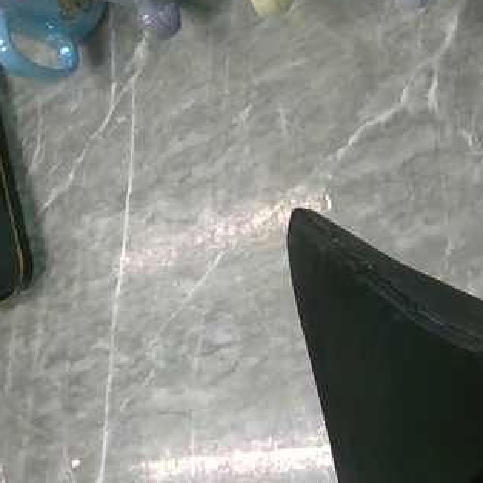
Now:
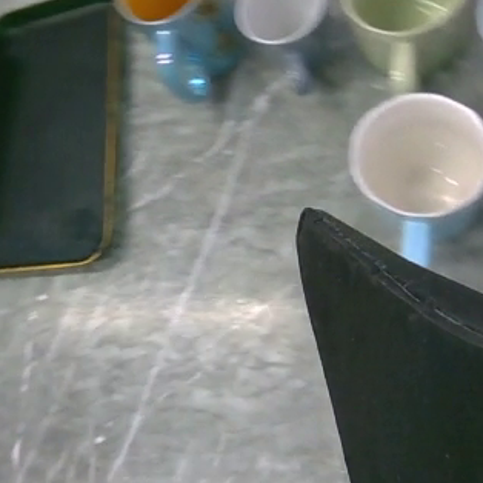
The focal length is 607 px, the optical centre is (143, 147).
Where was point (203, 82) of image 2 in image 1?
[69, 49]
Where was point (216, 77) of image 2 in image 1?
[85, 38]
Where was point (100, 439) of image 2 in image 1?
[76, 461]
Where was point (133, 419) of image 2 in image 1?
[101, 434]
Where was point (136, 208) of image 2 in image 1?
[47, 207]
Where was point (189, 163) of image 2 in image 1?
[86, 143]
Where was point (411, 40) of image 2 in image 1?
out of view
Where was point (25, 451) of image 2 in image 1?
out of view
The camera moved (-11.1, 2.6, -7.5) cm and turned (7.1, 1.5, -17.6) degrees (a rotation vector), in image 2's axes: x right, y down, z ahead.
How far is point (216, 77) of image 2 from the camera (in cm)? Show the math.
Match in image 1: (85, 38)
Lens distortion: small
Corrected for the turn = (85, 38) rotated by (-7.1, -1.5, 17.6) degrees = (94, 98)
Disparity in x = 94 - 216 = -122 px
Pixels from centre = 94 - 143 = -49 px
Depth = (focal length · move right - pixels from centre · move ahead) / disparity = (607 · (-11.1) - (-49) · (-7.5)) / (-122) = (-6737.7 - 367.5) / (-122) = -7105.2 / (-122) = 58.2 cm
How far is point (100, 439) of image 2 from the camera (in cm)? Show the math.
Match in image 1: (76, 461)
Lens distortion: small
Corrected for the turn = (76, 461) rotated by (-7.1, -1.5, 17.6) degrees = (-57, 523)
Disparity in x = -57 - 100 = -157 px
Pixels from centre = -57 - 143 = -200 px
Depth = (focal length · move right - pixels from centre · move ahead) / disparity = (607 · (-11.1) - (-200) · (-7.5)) / (-157) = (-6737.7 - 1500) / (-157) = -8237.7 / (-157) = 52.5 cm
